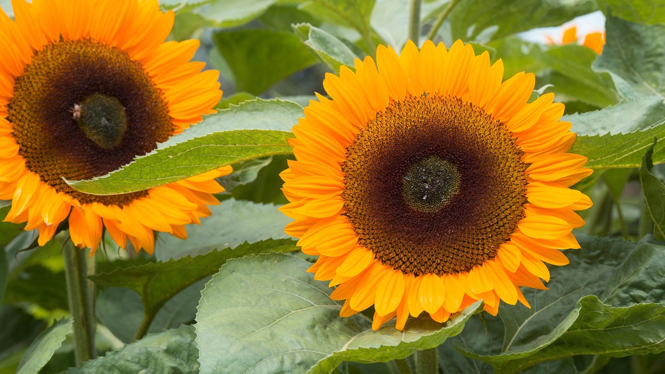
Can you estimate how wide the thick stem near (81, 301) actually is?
15 mm

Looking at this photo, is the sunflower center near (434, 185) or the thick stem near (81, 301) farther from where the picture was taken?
the thick stem

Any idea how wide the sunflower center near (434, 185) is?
94 mm

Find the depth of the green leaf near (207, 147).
529 mm

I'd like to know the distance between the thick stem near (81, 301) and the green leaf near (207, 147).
181 mm

